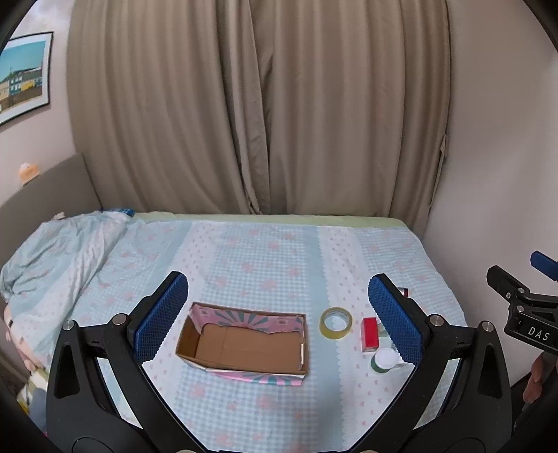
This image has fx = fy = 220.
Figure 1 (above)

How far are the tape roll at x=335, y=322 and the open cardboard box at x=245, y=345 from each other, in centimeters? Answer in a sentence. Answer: I'd say 27.5 cm.
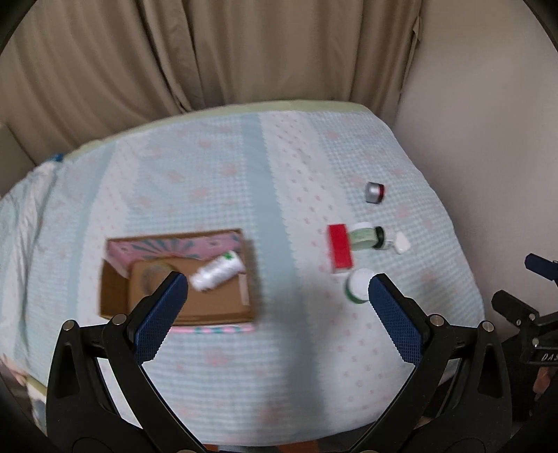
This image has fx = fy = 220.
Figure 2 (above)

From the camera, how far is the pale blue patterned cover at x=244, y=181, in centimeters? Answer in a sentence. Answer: That's 55.2 cm.
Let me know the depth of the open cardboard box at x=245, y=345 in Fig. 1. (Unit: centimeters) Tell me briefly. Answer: Maybe 50.9 cm.
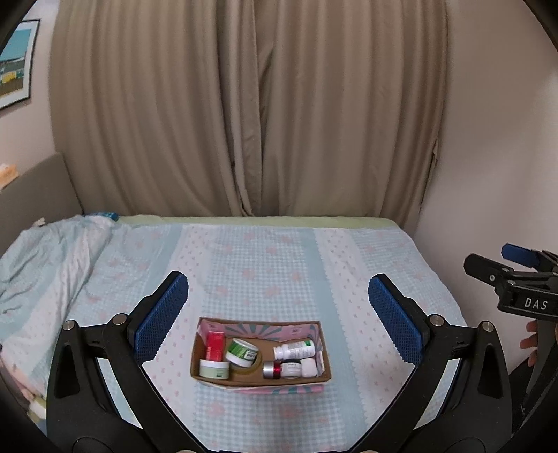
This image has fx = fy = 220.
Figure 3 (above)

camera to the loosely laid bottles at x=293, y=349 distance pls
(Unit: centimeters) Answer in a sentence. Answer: The loosely laid bottles at x=293, y=349 sit about 46.9 cm away.
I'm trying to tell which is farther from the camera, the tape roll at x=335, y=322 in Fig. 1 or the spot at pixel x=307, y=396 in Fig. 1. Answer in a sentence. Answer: My answer is the tape roll at x=335, y=322 in Fig. 1.
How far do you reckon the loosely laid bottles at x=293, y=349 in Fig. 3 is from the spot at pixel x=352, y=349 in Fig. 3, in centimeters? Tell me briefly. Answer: Estimated: 17.7 cm.
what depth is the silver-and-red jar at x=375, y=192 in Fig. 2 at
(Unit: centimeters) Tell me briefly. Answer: Depth: 49.1 cm.
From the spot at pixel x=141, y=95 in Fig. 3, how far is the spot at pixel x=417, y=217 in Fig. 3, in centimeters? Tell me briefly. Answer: Best guess: 151.5 cm.
